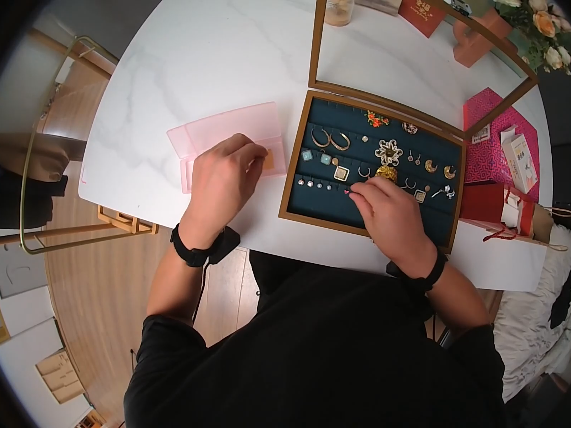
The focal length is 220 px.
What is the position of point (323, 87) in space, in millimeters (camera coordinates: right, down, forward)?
(65, -233, 348)

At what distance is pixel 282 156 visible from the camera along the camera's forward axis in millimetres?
399

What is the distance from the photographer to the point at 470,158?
1.066 ft

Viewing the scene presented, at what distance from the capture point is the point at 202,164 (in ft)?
0.856

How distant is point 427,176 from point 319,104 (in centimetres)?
24.8

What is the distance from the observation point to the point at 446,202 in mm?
348

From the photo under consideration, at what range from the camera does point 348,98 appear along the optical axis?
0.362m

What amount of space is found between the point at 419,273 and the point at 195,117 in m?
0.506

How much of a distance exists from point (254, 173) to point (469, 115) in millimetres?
491

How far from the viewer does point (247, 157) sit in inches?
10.46

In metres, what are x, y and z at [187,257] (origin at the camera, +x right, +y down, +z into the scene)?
(-0.138, 0.059, 0.281)

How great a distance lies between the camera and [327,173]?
0.376 meters

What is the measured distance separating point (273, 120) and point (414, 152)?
269 mm

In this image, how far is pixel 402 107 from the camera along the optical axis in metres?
0.348

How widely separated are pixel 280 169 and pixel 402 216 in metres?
0.235

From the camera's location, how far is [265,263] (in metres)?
0.503

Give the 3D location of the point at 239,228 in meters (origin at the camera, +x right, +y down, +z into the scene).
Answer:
(-0.087, 0.026, 0.412)

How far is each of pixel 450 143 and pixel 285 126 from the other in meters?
0.343
